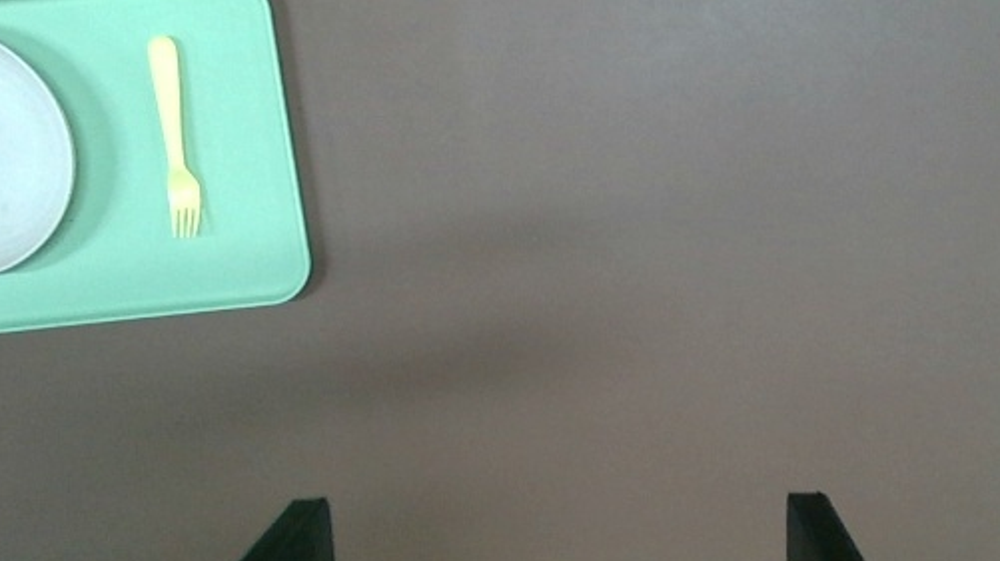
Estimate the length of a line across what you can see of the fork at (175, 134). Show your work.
True size ≈ 15.9 cm
Edge pixels: (162, 36), (189, 235)
Size in the image = √((189 - 162)² + (235 - 36)²) = 201 px
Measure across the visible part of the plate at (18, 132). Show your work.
True size ≈ 16.0 cm
Edge pixels: (20, 58), (20, 260)
Size in the image = 260 - 58 = 202 px
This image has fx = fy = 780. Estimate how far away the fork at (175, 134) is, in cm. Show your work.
Distance from the camera = focal length · true size / size in the image = 780 · 15.9 / 201 = 61.7 cm
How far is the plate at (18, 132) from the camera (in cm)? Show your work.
Distance from the camera = focal length · true size / size in the image = 780 · 16.0 / 202 = 61.8 cm
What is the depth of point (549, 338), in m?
0.646
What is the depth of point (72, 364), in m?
0.643
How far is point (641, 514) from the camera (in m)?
0.673
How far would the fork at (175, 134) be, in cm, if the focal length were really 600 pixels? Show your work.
Distance from the camera = focal length · true size / size in the image = 600 · 15.9 / 201 = 47.5 cm
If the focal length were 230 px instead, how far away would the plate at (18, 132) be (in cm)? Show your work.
Distance from the camera = focal length · true size / size in the image = 230 · 16.0 / 202 = 18.2 cm
